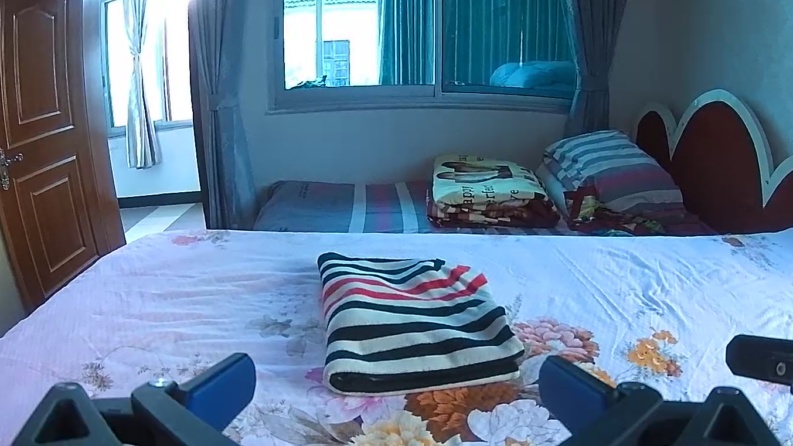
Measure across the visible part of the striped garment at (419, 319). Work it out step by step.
Real size ≈ 19.2 cm
Opposite edges: (326, 325), (505, 315)
Apparent size = √((505 − 326)² + (325 − 315)²) = 179 px
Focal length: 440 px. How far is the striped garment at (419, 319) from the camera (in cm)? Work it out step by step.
Distance = focal length × real size ÷ apparent size = 440 × 19.2 ÷ 179 = 47.2 cm
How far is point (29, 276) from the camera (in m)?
1.621
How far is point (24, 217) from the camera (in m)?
1.574
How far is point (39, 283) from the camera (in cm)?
169.3
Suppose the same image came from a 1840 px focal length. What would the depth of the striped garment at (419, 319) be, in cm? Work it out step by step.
Distance = focal length × real size ÷ apparent size = 1840 × 19.2 ÷ 179 = 197.4 cm
